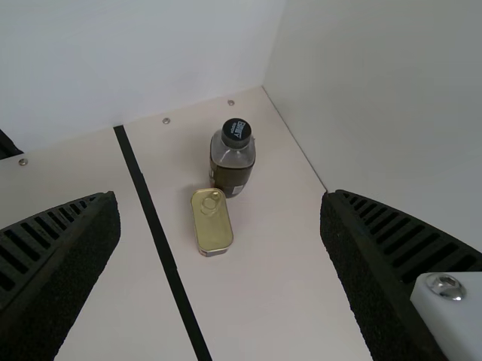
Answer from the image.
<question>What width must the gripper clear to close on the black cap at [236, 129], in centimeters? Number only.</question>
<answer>3.7</answer>
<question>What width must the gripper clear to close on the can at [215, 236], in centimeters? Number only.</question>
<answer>5.4</answer>
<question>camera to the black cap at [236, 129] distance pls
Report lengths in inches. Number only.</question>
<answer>15.5</answer>
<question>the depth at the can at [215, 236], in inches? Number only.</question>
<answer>17.6</answer>
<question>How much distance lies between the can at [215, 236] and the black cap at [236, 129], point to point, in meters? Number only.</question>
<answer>0.164</answer>
